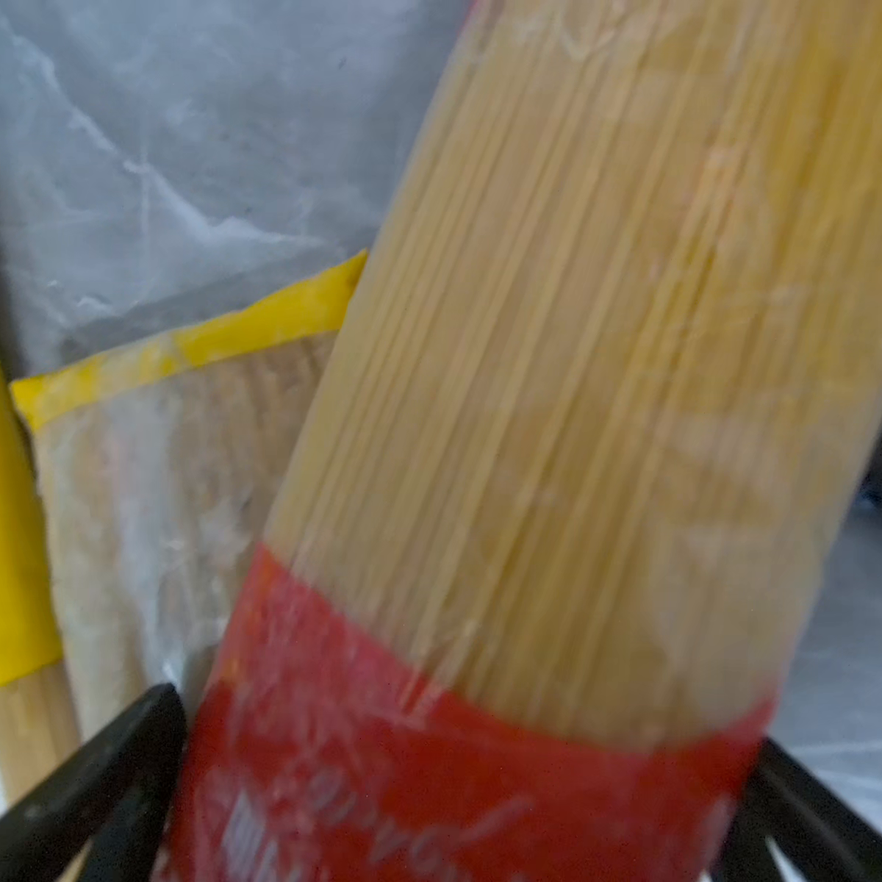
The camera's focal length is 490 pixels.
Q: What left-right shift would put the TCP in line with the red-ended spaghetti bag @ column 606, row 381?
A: 1.0 in to the right
